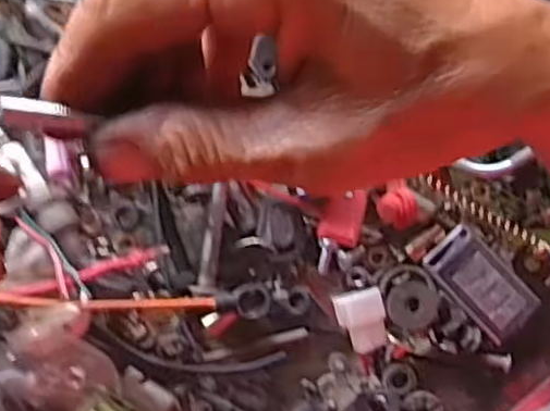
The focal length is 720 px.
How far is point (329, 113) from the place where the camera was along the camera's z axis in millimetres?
167

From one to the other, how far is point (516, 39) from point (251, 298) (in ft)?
0.675

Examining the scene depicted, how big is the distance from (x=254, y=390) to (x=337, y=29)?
23.1 centimetres

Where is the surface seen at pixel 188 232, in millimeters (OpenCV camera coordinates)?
(-40, 13, 353)

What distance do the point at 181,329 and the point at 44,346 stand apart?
0.197ft

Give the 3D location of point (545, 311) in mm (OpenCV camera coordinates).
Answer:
(137, 54, 351)

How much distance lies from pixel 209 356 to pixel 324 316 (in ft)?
0.189

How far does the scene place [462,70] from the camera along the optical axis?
0.520ft

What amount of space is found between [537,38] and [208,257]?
0.677ft

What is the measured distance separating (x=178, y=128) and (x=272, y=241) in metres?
0.172

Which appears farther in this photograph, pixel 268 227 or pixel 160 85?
pixel 268 227

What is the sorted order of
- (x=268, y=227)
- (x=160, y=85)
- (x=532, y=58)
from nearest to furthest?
(x=532, y=58) → (x=160, y=85) → (x=268, y=227)

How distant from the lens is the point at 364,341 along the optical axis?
13.40 inches

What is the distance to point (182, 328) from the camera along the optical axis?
33.9cm

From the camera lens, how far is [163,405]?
13.05 inches

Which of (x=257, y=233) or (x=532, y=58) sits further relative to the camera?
(x=257, y=233)

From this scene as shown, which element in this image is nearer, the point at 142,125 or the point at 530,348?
the point at 142,125

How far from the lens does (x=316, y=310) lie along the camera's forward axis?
353 millimetres

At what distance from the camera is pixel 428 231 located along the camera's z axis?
0.347 meters

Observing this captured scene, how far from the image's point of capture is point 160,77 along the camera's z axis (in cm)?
19.9

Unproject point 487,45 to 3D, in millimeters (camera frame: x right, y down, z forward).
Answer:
(49, -37, 160)

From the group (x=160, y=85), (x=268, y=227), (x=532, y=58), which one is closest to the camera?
(x=532, y=58)

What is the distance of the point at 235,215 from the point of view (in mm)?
344
